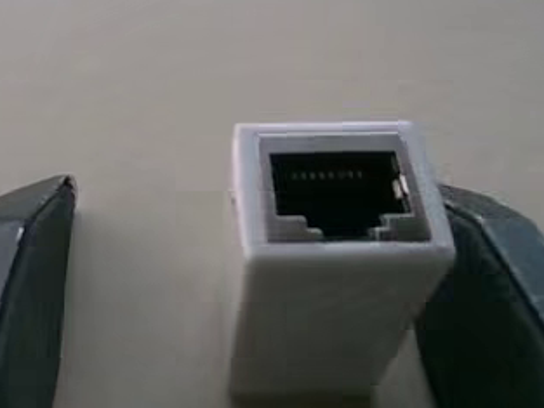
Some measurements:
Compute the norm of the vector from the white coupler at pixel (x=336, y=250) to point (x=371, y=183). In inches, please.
0.5 inches
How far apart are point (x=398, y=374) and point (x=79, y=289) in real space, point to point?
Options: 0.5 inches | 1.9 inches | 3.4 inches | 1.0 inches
1.9 inches
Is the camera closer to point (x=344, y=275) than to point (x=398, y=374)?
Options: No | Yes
Yes
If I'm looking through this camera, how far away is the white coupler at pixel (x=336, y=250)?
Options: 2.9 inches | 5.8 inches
2.9 inches
